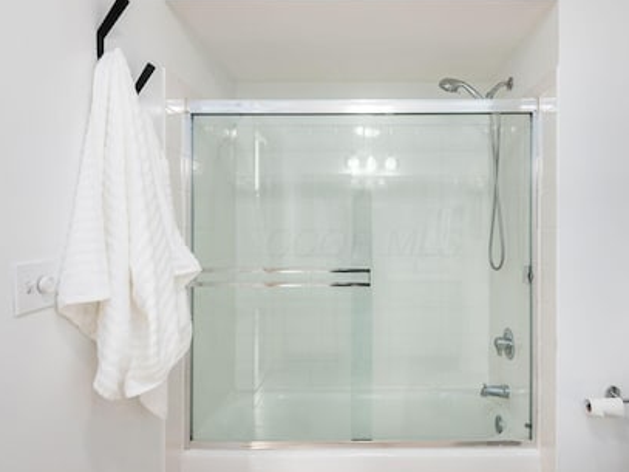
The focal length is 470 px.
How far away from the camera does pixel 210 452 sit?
186 cm

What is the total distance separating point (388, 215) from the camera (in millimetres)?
1953

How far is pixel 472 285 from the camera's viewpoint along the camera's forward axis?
1928 millimetres

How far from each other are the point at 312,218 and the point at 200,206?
17.9 inches

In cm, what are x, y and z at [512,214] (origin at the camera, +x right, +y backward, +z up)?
(81, -185, 9)

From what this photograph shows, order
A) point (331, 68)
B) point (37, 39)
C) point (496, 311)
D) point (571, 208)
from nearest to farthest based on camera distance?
point (37, 39) < point (571, 208) < point (496, 311) < point (331, 68)

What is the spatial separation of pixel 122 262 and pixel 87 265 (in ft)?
0.26

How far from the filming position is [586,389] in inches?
62.2

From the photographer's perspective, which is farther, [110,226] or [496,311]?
[496,311]

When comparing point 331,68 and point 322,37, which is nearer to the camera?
point 322,37

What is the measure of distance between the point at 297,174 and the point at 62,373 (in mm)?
1136

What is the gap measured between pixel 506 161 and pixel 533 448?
1117 mm

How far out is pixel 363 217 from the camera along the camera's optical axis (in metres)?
1.96

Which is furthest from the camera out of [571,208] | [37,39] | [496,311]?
[496,311]

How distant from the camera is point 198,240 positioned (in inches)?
76.8

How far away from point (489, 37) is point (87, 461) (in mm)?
2048

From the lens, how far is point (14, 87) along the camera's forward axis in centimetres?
102

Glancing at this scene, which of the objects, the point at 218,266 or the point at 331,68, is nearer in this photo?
the point at 218,266

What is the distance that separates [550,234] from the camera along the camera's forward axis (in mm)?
1644

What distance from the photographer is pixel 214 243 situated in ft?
6.48

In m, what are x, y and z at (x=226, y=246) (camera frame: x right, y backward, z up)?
(-0.35, -1.99, -0.05)

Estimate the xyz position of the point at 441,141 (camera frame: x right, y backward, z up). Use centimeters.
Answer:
(53, -193, 39)

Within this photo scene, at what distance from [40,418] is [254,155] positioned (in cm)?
123
